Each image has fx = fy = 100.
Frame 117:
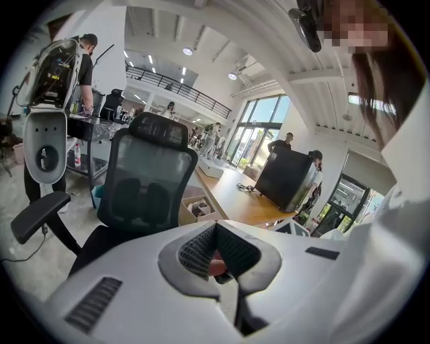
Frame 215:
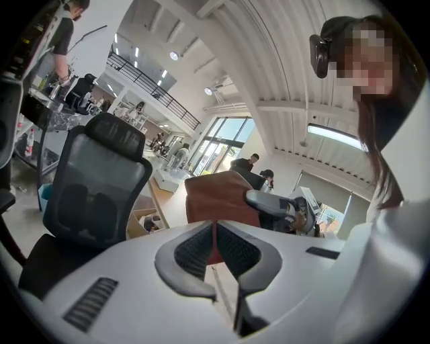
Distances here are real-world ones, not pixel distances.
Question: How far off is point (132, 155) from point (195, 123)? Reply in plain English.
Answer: The segment joining point (195, 123) and point (132, 155) has a length of 6.95 m.

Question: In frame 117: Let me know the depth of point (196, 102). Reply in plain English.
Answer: In camera coordinates, point (196, 102) has a depth of 5.34 m.

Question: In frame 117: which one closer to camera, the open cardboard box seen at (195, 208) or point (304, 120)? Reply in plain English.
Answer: Looking at the open cardboard box seen at (195, 208) and point (304, 120), the camera sits closer to the open cardboard box seen at (195, 208).

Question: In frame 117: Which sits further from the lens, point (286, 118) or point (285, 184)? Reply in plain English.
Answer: Of point (285, 184) and point (286, 118), the one sitting further away is point (286, 118).

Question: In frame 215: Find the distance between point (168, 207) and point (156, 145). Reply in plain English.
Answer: Measured point to point, point (168, 207) and point (156, 145) are 6.18 m apart.

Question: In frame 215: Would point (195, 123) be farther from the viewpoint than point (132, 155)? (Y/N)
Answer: Y.

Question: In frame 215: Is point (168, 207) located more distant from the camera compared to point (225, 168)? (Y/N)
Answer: N.

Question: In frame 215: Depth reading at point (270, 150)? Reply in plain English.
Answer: The estimated depth of point (270, 150) from the camera is 3.02 m.

